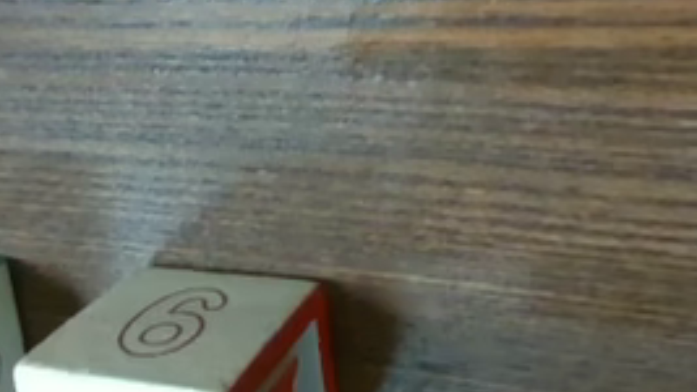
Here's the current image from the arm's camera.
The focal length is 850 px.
The spot at <510, 134> sits 10.2 cm from the camera.
The spot at <220, 118> sits 11.6 cm from the camera.
Seen from the camera, the spot at <181, 239> lies at a depth of 12.7 cm.
Between the spot at <309, 241> and the spot at <220, 118>, the distance is 2.1 cm.
